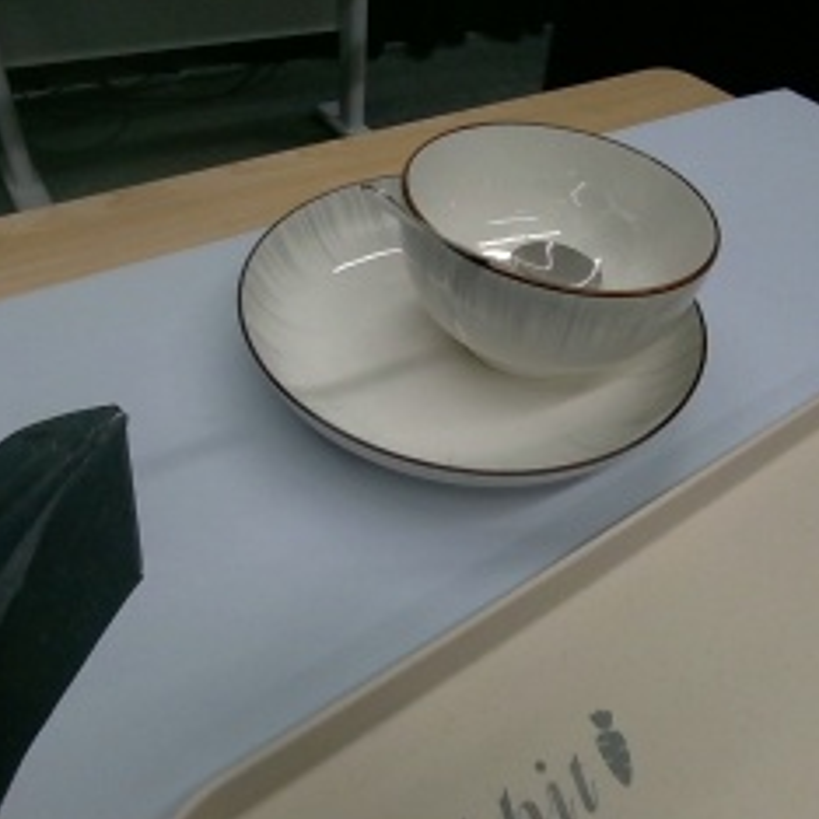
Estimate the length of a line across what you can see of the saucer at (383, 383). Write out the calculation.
True span ≈ 16.4 cm
Edges: (238, 280), (658, 426)
Apparent span = √((658 − 238)² + (426 − 280)²) = 445 px
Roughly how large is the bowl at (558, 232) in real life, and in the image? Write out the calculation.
True span ≈ 10.9 cm
Edges: (407, 250), (715, 250)
Apparent span = 715 − 407 = 308 px
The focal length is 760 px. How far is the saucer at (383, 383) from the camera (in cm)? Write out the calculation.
Depth = focal length × true span / apparent span = 760 × 16.4 / 445 = 28.0 cm
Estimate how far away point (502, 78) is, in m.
2.22
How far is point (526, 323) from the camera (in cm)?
24.9
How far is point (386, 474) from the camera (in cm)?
27.3
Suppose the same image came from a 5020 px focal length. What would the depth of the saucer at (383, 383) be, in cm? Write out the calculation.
Depth = focal length × true span / apparent span = 5020 × 16.4 / 445 = 185.0 cm
